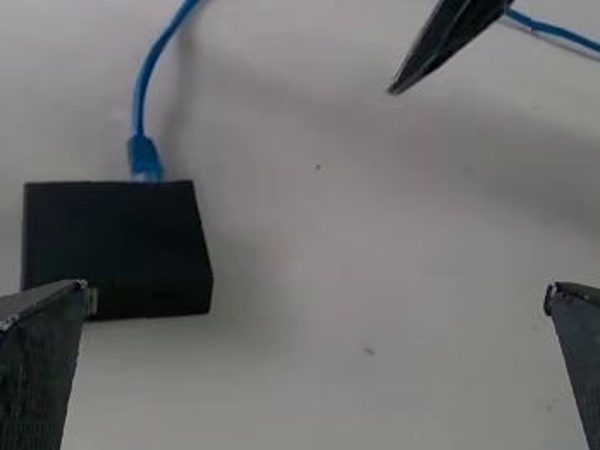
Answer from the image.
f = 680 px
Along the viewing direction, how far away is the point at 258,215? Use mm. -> Looks like 244 millimetres.
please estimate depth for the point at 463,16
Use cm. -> Roughly 19.1 centimetres.
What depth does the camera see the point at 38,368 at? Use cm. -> It's 8.0 centimetres away.
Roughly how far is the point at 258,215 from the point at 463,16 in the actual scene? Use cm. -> Around 9.7 centimetres.
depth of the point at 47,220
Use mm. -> Around 200 millimetres.
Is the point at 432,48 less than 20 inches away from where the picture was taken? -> yes
